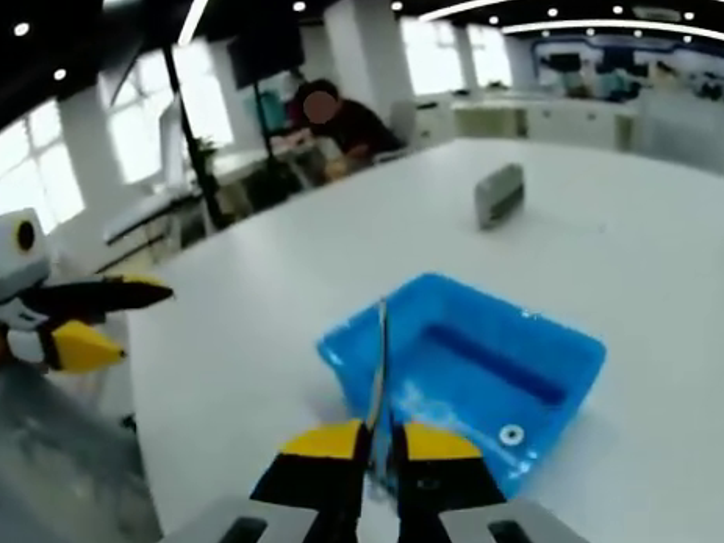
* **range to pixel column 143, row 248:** 3.41 m.
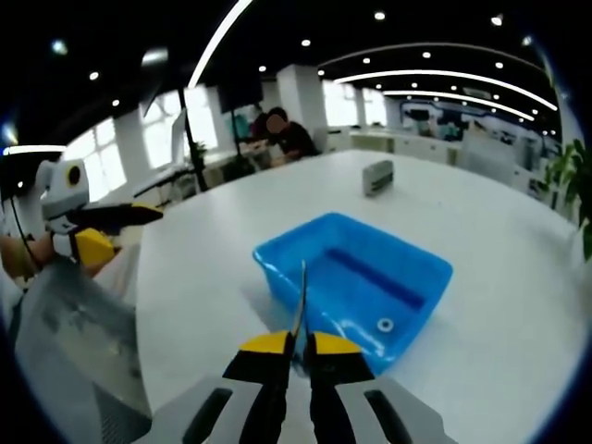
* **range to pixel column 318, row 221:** 0.24 m.
